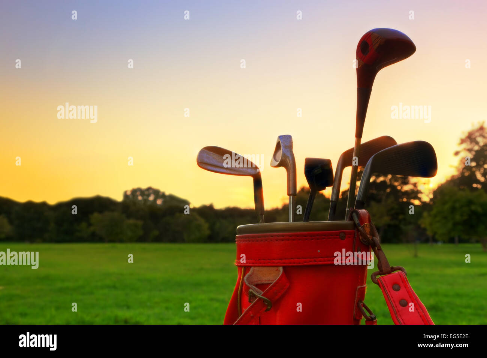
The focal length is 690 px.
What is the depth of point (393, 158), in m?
1.118
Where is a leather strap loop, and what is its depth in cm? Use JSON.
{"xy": [261, 303], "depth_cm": 110.0}
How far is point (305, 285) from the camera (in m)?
1.094
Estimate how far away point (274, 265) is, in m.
1.104
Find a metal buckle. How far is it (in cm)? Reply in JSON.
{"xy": [382, 273], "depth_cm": 106.3}
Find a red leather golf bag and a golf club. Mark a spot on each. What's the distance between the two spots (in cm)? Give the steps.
Red leather golf bag: at (315, 275), depth ≈ 109.2 cm
Golf club: at (367, 70), depth ≈ 115.1 cm
Offset in the image plane ≈ 34.5 cm
Depth offset = 115.1 − 109.2 = 5.9 cm
Distance = √(offset in the image plane² + depth offset²) = √(34.5² + 5.9²) = 35.0 cm
